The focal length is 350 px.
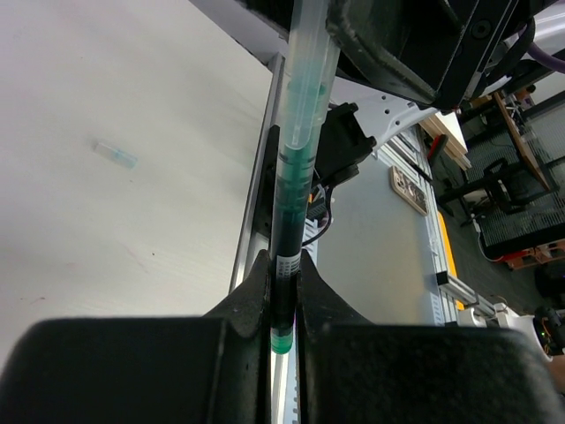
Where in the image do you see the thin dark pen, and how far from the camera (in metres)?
(291, 203), 0.097 metres

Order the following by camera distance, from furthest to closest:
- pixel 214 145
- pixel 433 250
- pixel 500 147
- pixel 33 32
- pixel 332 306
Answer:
pixel 500 147
pixel 433 250
pixel 214 145
pixel 33 32
pixel 332 306

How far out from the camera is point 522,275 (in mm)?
4785

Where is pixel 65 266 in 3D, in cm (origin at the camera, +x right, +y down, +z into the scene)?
(-18.2, 4.3, 28.2)

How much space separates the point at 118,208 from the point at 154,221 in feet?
0.121

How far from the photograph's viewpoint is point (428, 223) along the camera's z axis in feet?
2.838

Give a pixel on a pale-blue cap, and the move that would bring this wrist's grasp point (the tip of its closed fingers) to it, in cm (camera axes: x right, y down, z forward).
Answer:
(116, 154), offset (-17.4, -7.9, 20.3)

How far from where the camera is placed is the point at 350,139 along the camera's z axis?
0.408 metres

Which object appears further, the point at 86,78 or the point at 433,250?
the point at 433,250

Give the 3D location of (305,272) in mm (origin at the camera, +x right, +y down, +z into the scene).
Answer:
(6, 20, 121)

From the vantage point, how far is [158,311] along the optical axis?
321 millimetres

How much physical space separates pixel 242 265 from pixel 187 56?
0.308 metres

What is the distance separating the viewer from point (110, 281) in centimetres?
30.2

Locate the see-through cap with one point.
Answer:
(305, 79)

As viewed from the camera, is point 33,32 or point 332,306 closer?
point 332,306

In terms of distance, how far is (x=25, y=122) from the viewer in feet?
0.995

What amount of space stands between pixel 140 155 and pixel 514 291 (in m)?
4.922

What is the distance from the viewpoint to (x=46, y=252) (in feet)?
0.907

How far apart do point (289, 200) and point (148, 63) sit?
42.3cm

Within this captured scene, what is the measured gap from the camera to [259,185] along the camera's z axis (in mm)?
483
